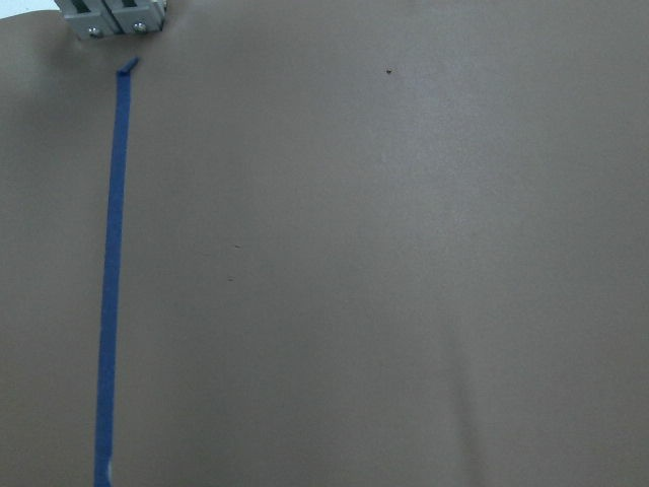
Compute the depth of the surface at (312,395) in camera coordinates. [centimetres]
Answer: 26.4 centimetres
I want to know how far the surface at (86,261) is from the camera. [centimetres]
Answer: 29.5 centimetres
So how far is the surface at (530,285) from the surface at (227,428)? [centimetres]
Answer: 19.2 centimetres
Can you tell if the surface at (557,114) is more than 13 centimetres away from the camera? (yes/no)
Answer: Yes
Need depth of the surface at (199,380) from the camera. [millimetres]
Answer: 270 millimetres
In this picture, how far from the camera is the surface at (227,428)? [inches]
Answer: 10.3 inches
